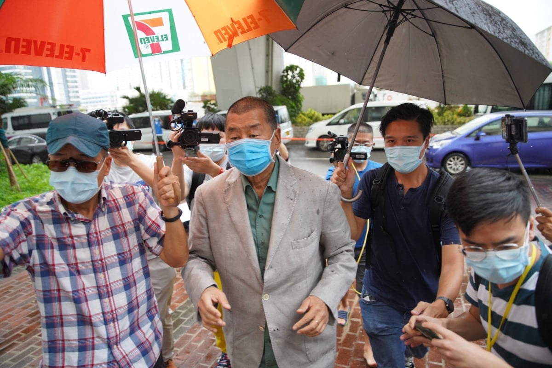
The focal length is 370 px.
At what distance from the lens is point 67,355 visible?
1696mm

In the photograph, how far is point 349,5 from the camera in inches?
92.6

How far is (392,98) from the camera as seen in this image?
18.9 metres

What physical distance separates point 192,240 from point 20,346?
123 inches

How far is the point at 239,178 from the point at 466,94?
5.29 ft

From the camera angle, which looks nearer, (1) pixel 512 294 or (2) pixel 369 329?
(1) pixel 512 294

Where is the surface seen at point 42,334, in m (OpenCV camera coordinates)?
(-1.08, 0.69, 1.70)

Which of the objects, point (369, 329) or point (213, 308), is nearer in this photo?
point (213, 308)

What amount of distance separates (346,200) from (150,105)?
128 centimetres

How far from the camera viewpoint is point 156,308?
2.02m

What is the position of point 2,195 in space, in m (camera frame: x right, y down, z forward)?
(-5.81, 0.25, 7.83)

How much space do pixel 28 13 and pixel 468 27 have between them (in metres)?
2.40

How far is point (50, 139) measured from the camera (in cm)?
171

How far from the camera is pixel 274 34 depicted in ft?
8.86

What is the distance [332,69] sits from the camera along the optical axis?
2627mm

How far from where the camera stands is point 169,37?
237 cm

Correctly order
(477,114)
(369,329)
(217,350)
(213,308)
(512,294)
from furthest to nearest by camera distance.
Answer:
(477,114) > (217,350) > (369,329) > (213,308) > (512,294)

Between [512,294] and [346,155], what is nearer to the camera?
[512,294]

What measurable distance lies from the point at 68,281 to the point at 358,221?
1.72 m

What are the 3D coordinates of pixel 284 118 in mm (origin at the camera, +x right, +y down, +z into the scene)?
(365, -2666, 14992)

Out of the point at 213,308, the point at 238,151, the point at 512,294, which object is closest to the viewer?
the point at 512,294

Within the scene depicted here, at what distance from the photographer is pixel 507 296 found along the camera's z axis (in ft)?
4.58

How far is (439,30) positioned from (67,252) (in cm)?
243
